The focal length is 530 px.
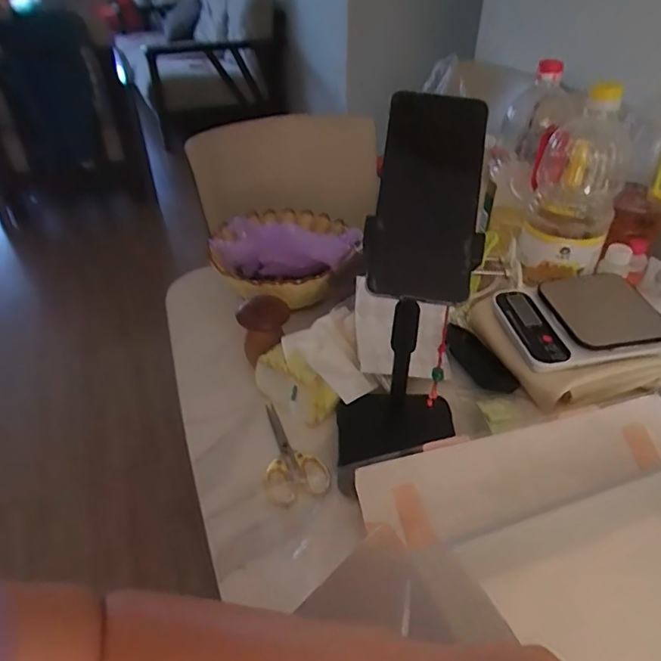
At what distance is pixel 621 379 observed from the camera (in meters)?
0.583

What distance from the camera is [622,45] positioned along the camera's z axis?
1.466m

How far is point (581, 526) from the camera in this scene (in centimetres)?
43.6

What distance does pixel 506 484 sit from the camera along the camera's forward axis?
0.487 m

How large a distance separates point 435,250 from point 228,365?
1.100ft

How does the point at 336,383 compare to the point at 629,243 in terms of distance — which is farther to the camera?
the point at 629,243

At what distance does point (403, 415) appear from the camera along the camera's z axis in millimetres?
593

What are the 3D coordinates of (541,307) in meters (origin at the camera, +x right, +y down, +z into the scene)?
(0.254, -0.028, 0.640)

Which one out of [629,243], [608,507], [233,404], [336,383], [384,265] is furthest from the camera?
[629,243]

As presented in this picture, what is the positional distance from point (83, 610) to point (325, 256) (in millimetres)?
492

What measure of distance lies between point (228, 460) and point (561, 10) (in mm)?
1507

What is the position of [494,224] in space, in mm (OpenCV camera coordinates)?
(252, -162, 812)

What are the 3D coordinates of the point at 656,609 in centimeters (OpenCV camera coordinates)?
(29.3, 25.0, 47.7)

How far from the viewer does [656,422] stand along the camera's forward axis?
528mm

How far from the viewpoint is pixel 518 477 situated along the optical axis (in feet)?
1.610

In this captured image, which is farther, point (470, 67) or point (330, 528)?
point (470, 67)

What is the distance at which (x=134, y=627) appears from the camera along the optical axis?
1.097ft

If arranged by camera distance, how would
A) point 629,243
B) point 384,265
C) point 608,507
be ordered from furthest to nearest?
point 629,243
point 608,507
point 384,265

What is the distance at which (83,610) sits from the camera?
336 mm

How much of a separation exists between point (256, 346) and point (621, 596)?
438 mm

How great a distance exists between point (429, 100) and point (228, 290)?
377 millimetres

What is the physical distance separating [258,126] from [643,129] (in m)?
0.774

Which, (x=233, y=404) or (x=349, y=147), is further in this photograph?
(x=349, y=147)
